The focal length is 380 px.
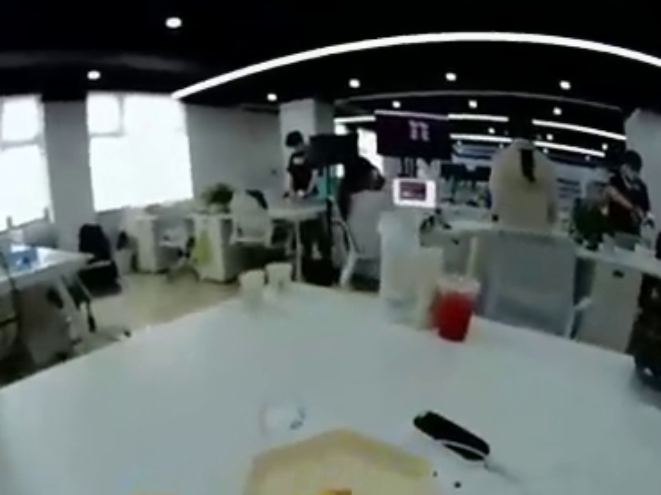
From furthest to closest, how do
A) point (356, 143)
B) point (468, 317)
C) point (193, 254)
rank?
point (193, 254)
point (356, 143)
point (468, 317)

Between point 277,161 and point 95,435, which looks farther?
point 277,161

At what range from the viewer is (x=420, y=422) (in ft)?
1.519

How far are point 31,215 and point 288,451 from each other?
4895 millimetres

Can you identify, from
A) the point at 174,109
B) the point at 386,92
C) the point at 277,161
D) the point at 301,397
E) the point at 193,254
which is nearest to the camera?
the point at 301,397

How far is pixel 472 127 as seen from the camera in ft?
21.490

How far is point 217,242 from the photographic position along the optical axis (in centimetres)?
389.5

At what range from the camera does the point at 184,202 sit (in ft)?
16.820

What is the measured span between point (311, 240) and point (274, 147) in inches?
136.39

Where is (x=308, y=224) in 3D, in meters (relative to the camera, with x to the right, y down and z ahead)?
(-0.244, -0.260, 4.255)

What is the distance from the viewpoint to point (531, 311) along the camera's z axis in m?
1.595

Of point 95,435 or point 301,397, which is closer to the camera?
point 95,435

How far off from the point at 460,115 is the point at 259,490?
7.169 metres

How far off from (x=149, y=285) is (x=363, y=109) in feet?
15.889

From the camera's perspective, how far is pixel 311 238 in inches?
169.02

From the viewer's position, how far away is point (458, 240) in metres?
2.487

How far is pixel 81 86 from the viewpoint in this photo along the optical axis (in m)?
4.037

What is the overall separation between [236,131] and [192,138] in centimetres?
96.4

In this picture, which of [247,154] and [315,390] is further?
[247,154]

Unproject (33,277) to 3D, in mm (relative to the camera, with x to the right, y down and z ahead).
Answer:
(-1576, 93, 1576)

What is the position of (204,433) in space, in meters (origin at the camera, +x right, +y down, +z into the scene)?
(-0.161, 0.244, 0.435)

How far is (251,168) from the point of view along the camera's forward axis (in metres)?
6.650

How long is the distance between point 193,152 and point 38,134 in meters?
2.489
